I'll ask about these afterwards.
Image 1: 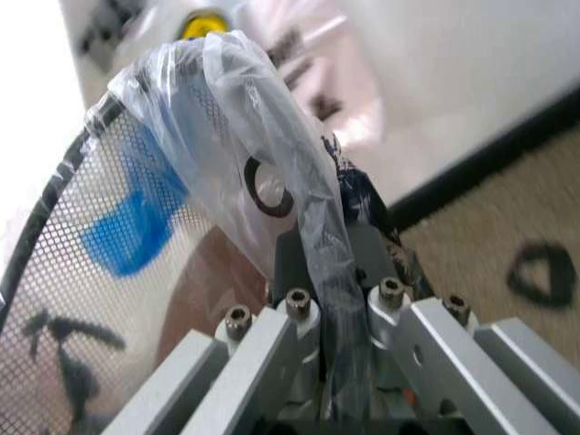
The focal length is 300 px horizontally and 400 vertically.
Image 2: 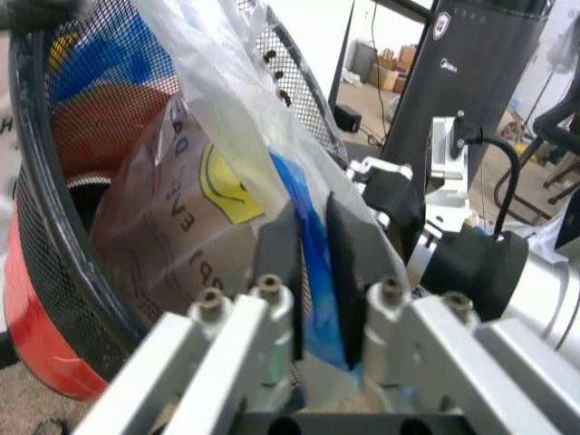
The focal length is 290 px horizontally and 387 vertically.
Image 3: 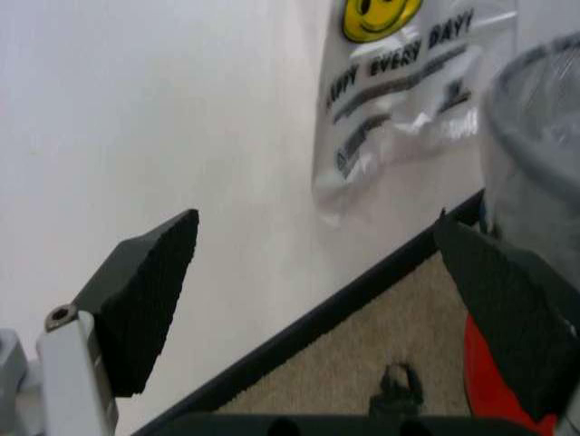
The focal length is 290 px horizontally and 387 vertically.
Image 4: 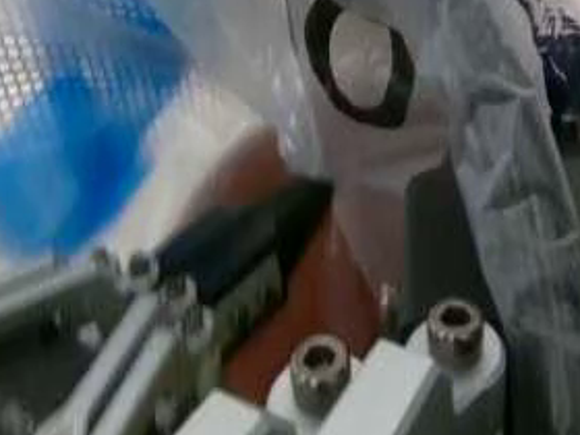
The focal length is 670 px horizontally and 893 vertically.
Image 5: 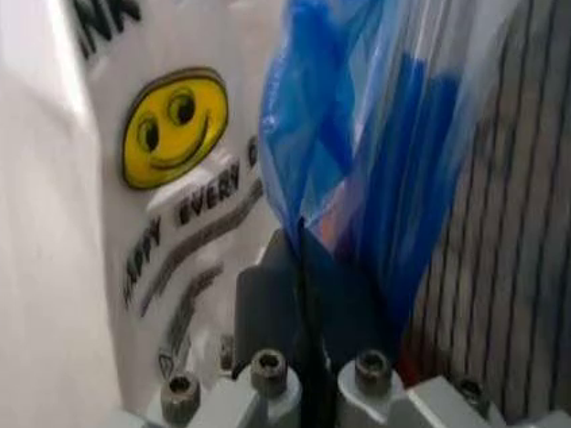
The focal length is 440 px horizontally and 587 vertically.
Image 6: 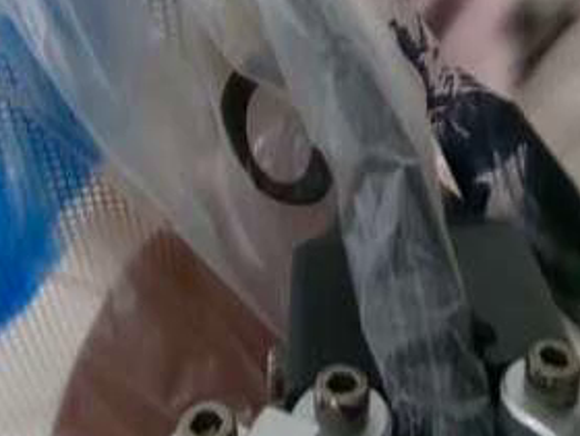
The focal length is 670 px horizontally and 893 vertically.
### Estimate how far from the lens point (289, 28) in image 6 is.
Depth: 0.107 m.

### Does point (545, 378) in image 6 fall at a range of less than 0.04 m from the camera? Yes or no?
No

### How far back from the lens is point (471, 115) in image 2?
I'd say 0.638 m.

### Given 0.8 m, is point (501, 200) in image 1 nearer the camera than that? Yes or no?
Yes

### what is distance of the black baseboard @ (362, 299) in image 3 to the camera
Looks like 0.531 m.

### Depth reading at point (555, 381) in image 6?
Roughly 0.087 m.

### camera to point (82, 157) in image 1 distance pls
It's about 0.174 m away.

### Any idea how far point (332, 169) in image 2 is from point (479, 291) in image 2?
Roughly 0.140 m.

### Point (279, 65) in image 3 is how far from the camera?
Close to 0.349 m.

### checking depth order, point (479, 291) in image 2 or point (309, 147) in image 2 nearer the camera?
The closer one is point (309, 147) in image 2.

